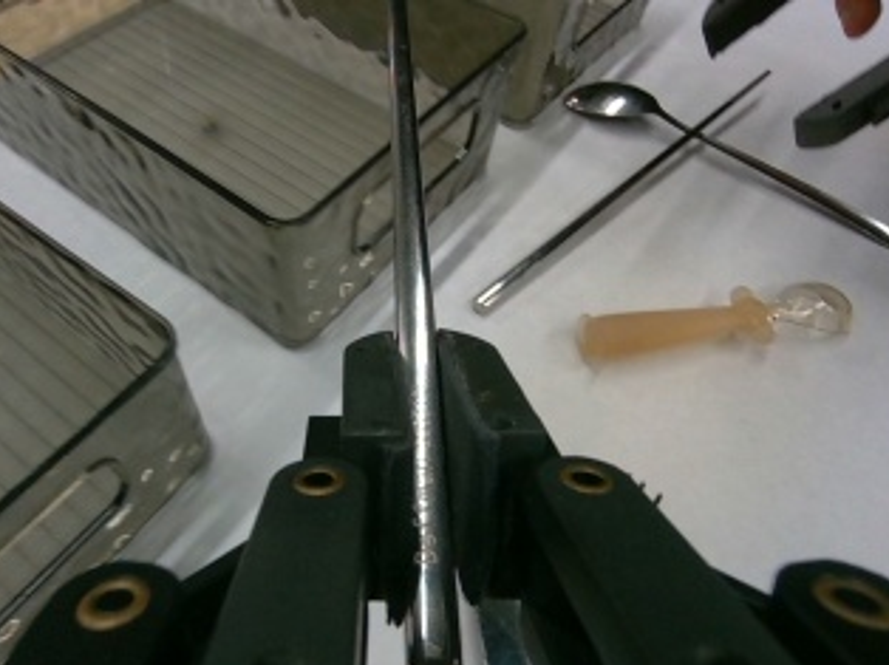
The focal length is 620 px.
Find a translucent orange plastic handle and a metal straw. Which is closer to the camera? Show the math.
Translucent orange plastic handle: pixel (618, 335), depth ~ 25.0 cm
Metal straw: pixel (434, 635), depth ~ 7.7 cm
Compare the depths: 7.7 < 25.0
Answer: metal straw
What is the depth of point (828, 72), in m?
0.374
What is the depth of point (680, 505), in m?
0.225
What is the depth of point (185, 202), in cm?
22.1
